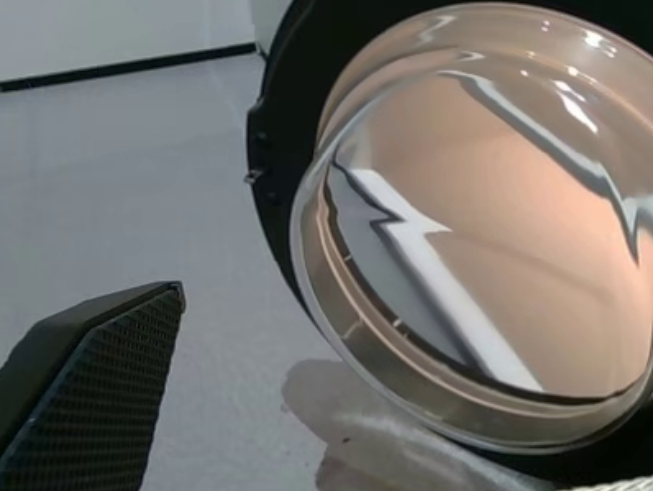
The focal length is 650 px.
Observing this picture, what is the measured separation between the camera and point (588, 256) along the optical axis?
13.21 inches

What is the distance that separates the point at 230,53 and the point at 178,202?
0.770m

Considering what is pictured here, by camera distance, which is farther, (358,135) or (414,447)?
(414,447)

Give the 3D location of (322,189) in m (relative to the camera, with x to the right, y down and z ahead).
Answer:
(-0.002, -0.035, 0.411)

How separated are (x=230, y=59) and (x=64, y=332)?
1755 millimetres

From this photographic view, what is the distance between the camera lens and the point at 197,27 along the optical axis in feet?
5.717

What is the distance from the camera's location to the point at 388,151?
37.5 centimetres

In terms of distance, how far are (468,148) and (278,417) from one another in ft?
1.731

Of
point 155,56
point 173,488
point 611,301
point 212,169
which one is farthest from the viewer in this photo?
point 155,56

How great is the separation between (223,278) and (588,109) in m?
0.760

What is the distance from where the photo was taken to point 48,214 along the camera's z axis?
3.847 feet

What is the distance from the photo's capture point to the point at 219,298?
97.0 centimetres

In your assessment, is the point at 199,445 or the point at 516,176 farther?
the point at 199,445

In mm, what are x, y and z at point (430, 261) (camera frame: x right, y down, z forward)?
(65, 10, 396)

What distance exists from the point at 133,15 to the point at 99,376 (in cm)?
176.1

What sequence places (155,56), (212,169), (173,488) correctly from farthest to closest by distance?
(155,56) → (212,169) → (173,488)

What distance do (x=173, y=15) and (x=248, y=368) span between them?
1.177 meters

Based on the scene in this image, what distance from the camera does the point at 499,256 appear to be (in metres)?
0.365

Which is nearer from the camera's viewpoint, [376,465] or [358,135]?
[358,135]

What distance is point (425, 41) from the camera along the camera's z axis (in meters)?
0.347

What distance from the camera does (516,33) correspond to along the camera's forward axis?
0.318 metres

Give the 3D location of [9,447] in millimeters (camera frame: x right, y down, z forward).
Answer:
(-32, 20, 68)

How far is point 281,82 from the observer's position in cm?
44.0
